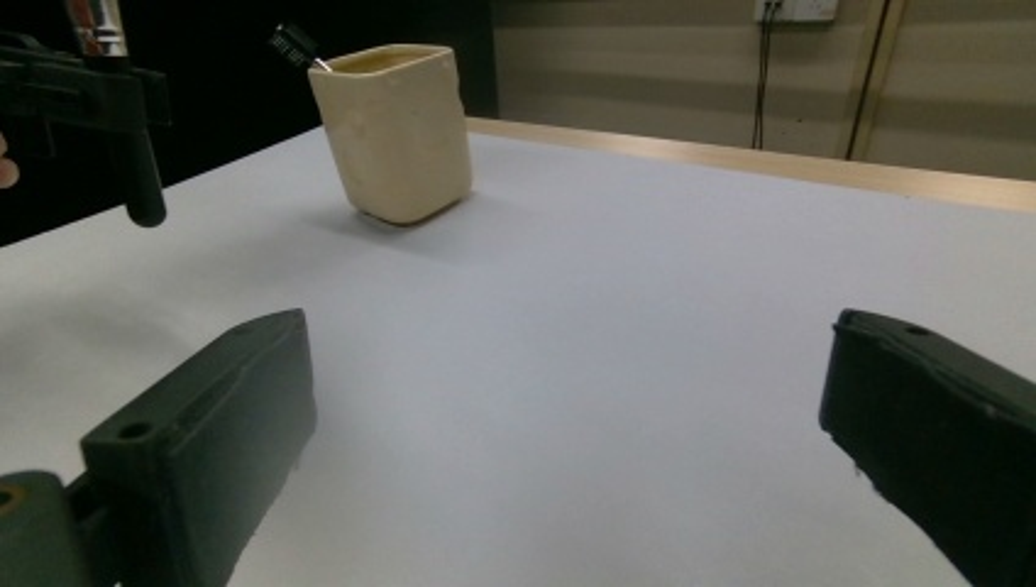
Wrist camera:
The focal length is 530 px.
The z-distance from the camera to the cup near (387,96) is 33 cm.
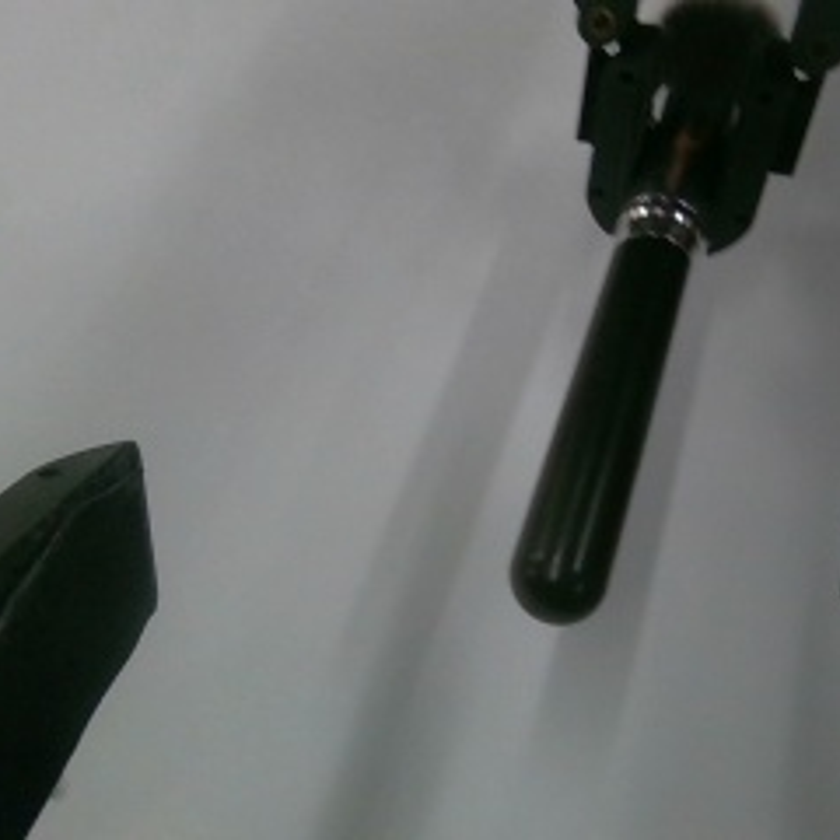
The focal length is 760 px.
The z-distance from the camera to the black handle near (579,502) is 13 cm.
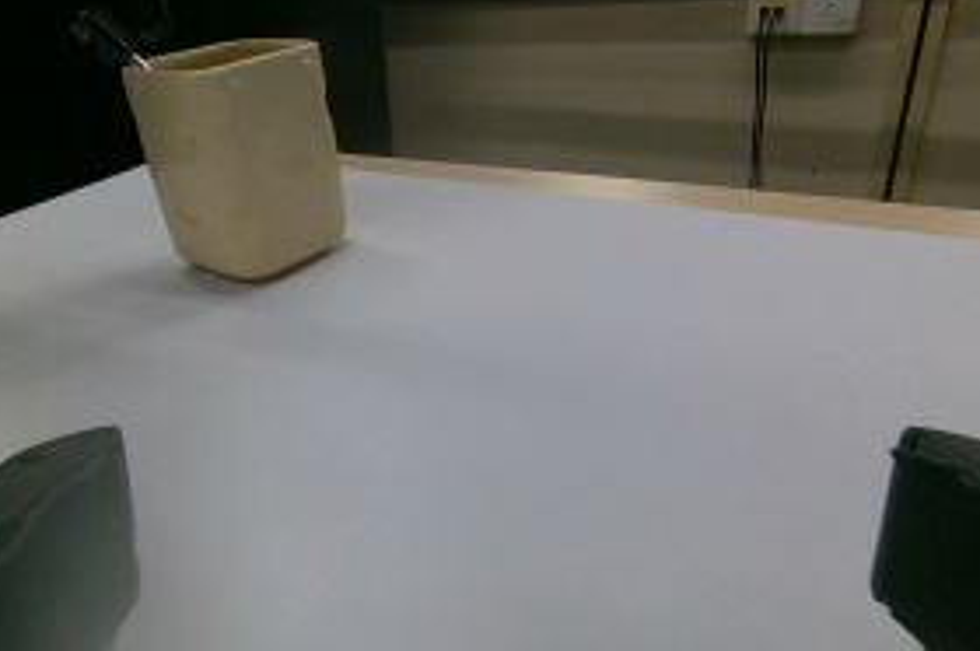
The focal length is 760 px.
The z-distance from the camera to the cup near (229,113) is 36 cm.
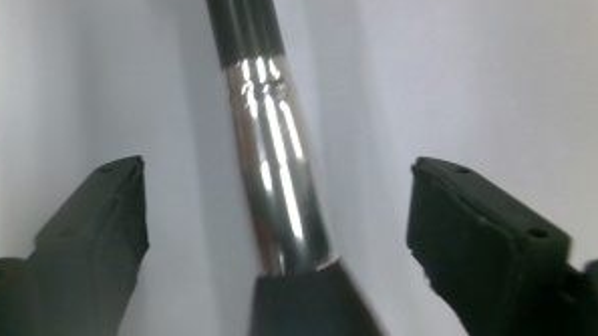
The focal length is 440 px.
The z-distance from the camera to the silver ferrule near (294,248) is 9 cm.
